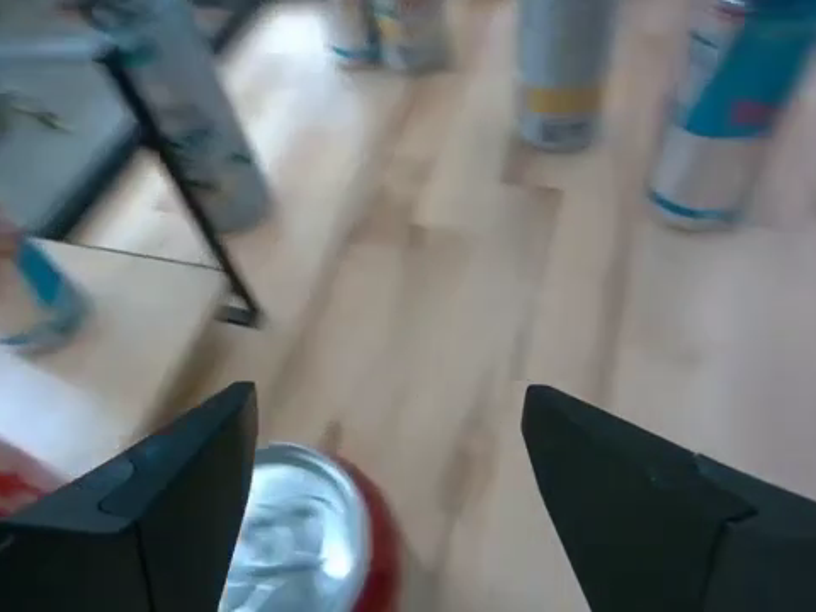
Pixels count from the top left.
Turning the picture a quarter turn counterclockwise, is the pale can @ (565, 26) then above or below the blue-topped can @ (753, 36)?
below
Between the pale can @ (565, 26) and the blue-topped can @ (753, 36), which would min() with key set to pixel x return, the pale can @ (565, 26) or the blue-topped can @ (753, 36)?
the pale can
